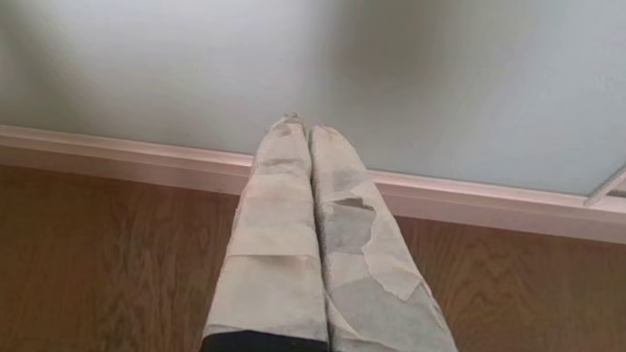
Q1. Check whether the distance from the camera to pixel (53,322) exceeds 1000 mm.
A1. no

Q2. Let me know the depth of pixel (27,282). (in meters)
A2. about 0.687 m

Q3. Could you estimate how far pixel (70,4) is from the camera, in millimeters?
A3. about 491 mm

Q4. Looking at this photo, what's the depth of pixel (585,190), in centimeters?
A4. about 72.8 cm

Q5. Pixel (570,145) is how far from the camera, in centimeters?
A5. about 63.6 cm

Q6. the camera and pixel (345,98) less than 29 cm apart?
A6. no

